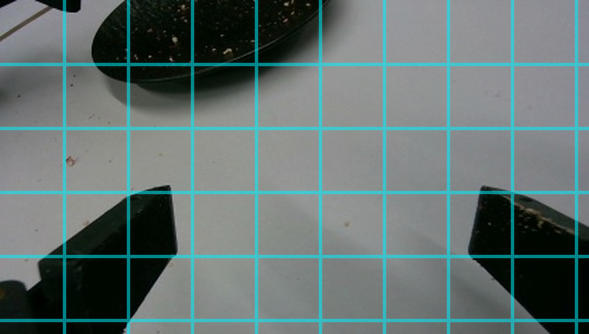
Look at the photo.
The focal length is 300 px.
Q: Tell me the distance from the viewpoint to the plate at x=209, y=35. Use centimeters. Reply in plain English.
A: That's 23.6 cm.
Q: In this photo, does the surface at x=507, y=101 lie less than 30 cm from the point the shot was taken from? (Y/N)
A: Y
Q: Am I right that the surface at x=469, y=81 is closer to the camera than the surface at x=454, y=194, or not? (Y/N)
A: N
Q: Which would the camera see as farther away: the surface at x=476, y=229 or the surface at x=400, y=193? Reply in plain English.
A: The surface at x=400, y=193, it's more distant.
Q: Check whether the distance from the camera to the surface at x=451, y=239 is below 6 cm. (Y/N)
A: N
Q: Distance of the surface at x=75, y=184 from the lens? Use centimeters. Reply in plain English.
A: 18.3 cm, roughly.
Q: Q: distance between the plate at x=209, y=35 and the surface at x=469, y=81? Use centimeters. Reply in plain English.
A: I'd say 18.7 cm.
